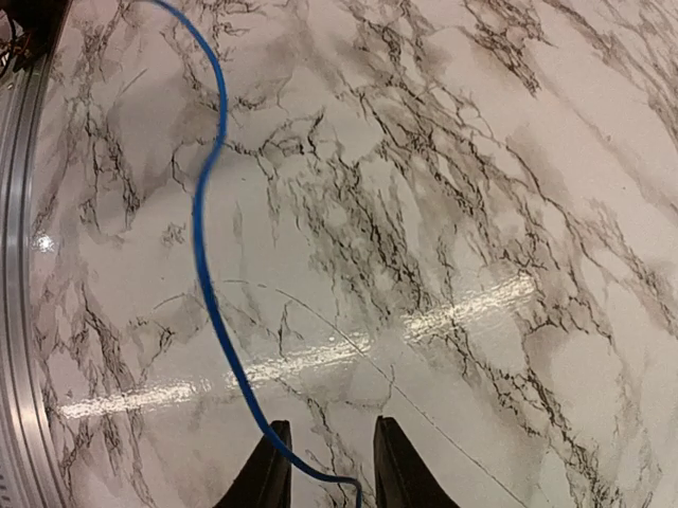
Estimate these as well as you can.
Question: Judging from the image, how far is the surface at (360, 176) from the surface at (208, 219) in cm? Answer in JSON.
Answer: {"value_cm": 8.9}

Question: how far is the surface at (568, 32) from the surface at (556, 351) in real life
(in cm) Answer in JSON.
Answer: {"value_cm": 22.6}

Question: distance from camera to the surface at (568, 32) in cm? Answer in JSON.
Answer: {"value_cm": 19.7}

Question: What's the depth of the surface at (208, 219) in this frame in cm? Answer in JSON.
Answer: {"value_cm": 20.1}

